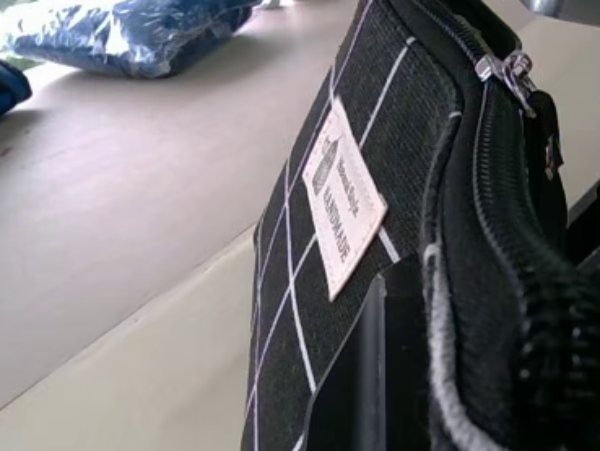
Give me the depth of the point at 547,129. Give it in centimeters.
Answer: 8.9 centimeters
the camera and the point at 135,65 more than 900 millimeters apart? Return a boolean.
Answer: false
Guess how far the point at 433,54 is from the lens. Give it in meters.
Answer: 0.113 meters
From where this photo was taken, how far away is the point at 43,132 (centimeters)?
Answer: 41.6 centimeters
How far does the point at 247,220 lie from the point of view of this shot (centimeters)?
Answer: 26.5 centimeters
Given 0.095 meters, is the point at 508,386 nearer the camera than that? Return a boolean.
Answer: true
